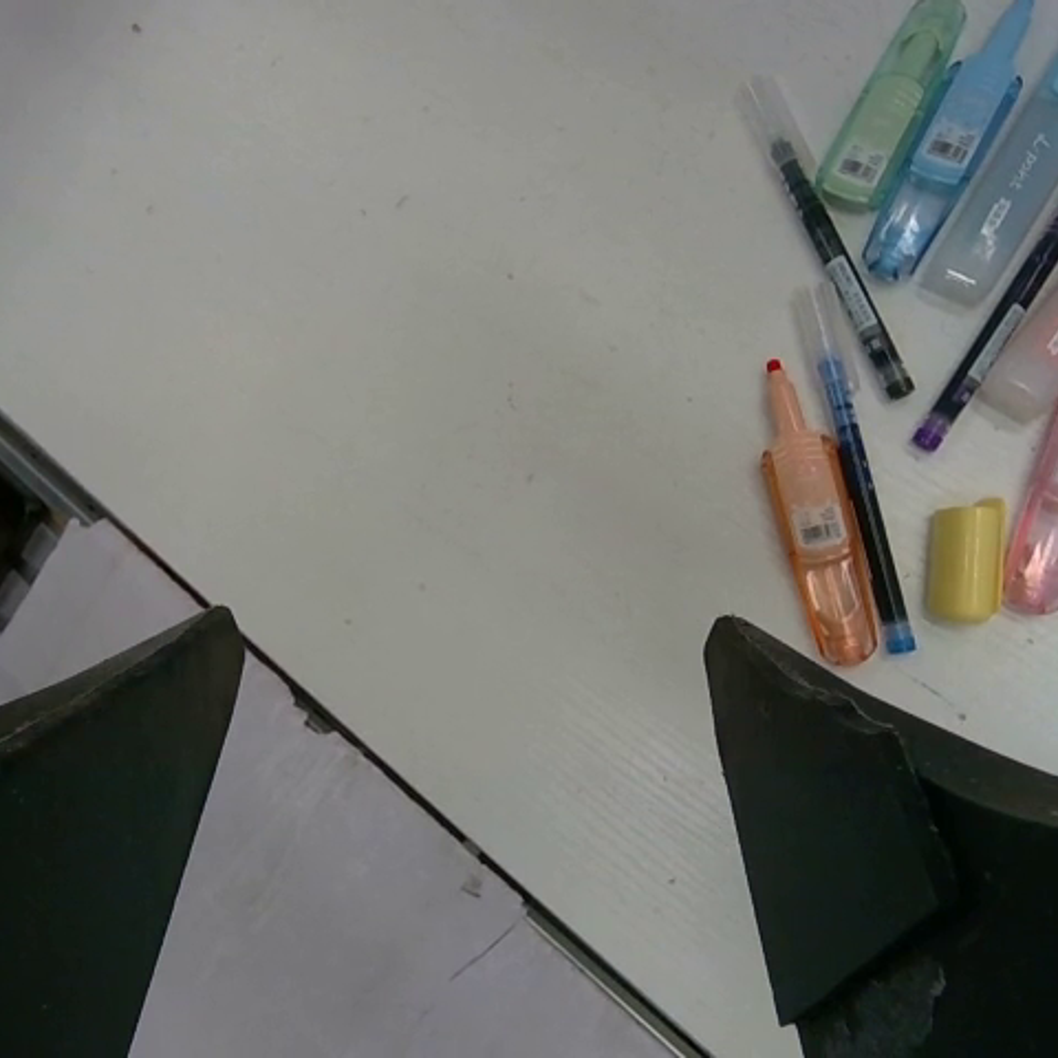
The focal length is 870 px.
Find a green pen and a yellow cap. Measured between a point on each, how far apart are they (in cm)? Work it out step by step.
Green pen: at (867, 153), depth ≈ 32.0 cm
Yellow cap: at (964, 541), depth ≈ 29.1 cm
Difference across the image ≈ 14.7 cm
Depth difference = 32.0 − 29.1 = 2.9 cm
Straight-line distance = √(difference across the image² + depth difference²) = √(14.7² + 2.9²) = 15.0 cm
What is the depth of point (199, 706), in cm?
13.1
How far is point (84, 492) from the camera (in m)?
0.442
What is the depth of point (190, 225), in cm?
43.1
